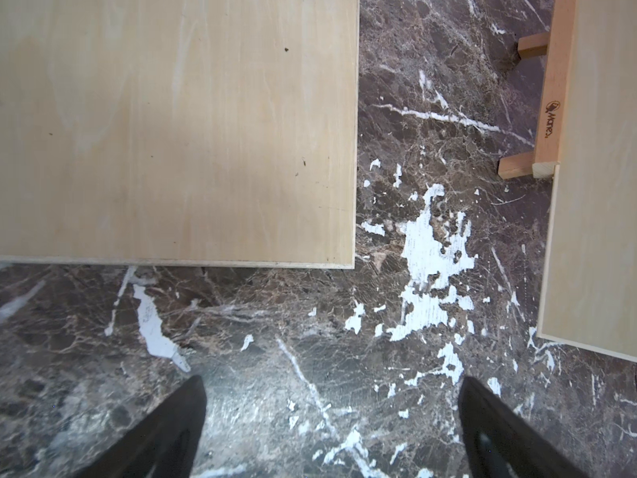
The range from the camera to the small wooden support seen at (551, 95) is 0.253 m.
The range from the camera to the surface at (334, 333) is 0.198 m.
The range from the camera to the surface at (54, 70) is 0.138 m.
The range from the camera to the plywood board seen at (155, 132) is 0.153 m.
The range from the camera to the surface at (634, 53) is 0.232 m.
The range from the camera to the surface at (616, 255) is 0.208 m.
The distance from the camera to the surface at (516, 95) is 0.312 m.
